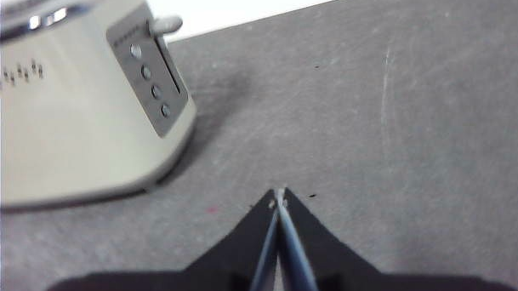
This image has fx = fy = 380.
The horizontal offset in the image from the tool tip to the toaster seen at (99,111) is 151 mm to the left.
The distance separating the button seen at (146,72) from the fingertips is 278 mm.
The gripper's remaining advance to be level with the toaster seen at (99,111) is 200 mm.
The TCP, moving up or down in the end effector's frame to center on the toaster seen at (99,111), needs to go 34 mm down.
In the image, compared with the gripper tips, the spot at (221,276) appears lower.
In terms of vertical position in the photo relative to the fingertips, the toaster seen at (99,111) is further up.
